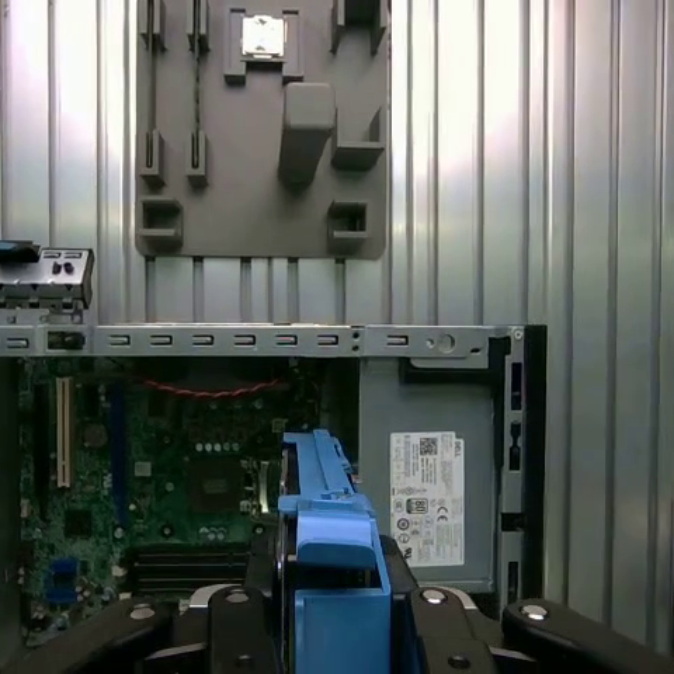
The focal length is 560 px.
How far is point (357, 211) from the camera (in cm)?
44.1
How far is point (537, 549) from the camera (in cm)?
30.7
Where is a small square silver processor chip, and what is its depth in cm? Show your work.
Location: (260, 31)
Edges: (242, 37), (284, 37)
Size in pixels = 284 - 242 = 42 px
Actual size ≈ 3.4 cm
Depth = focal length * actual size / size in pixels = 560 * 3.4 / 42 = 45.3 cm
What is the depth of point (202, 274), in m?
0.47
